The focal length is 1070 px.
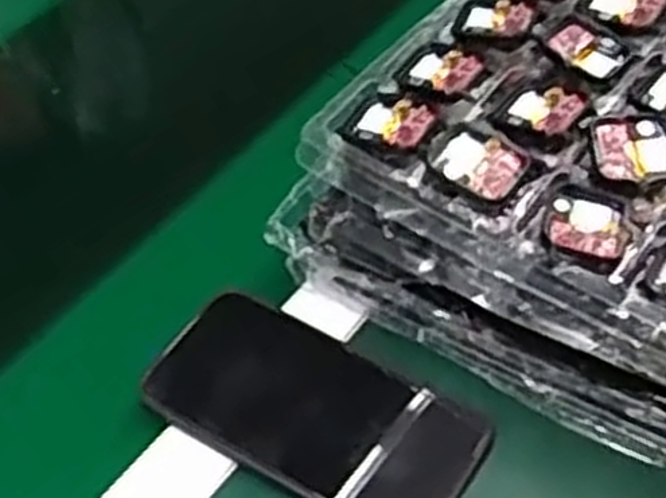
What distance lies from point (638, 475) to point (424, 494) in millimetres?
102

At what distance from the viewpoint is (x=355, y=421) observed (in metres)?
0.502

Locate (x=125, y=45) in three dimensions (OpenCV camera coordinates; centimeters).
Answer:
(-26.3, -26.0, 139.2)

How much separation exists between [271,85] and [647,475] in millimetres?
1035

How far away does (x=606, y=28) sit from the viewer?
0.548 meters

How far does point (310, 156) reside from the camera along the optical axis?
515 millimetres

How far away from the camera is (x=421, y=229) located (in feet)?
1.617

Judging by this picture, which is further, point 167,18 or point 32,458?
point 167,18

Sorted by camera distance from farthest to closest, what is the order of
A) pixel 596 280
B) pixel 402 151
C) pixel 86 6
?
pixel 86 6 → pixel 402 151 → pixel 596 280

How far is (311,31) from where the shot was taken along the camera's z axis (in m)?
1.418

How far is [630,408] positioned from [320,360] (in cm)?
15.0

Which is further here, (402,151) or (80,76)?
(80,76)

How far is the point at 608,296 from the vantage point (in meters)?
0.455

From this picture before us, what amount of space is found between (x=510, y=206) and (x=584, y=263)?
0.046 m

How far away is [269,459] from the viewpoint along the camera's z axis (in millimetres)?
498

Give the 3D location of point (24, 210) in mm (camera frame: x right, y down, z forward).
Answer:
(-403, -51, 1450)

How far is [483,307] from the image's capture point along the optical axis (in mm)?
489

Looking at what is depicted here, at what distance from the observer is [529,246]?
470 mm

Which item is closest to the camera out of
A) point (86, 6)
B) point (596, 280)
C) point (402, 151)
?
point (596, 280)

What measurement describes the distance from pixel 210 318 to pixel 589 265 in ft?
0.636

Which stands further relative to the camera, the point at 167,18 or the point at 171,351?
the point at 167,18

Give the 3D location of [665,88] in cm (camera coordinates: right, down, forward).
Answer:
(16.5, -8.0, 52.0)

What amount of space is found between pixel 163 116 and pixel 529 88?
96.2 cm
